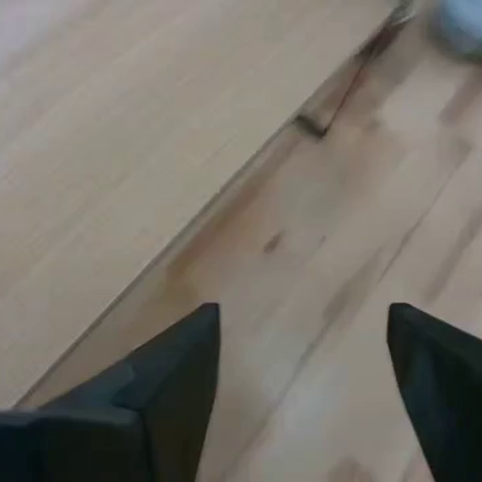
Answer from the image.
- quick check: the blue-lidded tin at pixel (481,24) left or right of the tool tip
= right
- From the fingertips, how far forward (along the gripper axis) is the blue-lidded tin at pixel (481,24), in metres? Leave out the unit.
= 0.362
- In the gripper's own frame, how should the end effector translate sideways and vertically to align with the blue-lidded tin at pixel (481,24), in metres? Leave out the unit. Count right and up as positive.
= 0.195, 0.113
